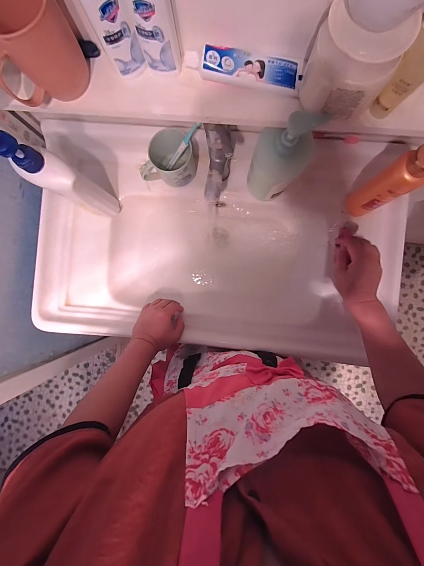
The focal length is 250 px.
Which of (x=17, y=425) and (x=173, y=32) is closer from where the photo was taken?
(x=173, y=32)

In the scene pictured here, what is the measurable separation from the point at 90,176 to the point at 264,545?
0.73 m

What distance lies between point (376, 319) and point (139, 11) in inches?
20.63

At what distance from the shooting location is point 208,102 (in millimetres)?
347

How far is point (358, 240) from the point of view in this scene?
47.6 cm

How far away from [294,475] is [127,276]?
54.8 centimetres

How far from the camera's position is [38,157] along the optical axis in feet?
1.25

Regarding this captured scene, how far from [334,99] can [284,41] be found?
0.387ft

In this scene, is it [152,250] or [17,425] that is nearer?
[152,250]

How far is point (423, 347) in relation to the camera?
48.54 inches

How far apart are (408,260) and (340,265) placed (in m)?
1.10

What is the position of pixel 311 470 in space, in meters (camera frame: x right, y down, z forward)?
(0.084, 0.158, 0.211)

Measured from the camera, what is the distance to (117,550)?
160mm

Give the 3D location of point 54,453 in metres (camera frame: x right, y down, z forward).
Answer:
(-0.164, 0.178, 0.259)

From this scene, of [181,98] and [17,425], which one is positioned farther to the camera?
[17,425]

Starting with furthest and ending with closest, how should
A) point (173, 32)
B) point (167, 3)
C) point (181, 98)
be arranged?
point (181, 98), point (173, 32), point (167, 3)

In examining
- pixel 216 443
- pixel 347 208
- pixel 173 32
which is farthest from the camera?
pixel 347 208

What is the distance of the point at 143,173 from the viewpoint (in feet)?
1.73

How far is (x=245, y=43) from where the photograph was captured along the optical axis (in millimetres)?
333

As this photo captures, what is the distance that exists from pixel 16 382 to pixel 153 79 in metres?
0.68

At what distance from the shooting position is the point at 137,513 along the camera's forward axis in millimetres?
181

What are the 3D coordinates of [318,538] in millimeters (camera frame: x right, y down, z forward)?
(73, 176, 171)

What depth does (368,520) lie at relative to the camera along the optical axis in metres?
0.17
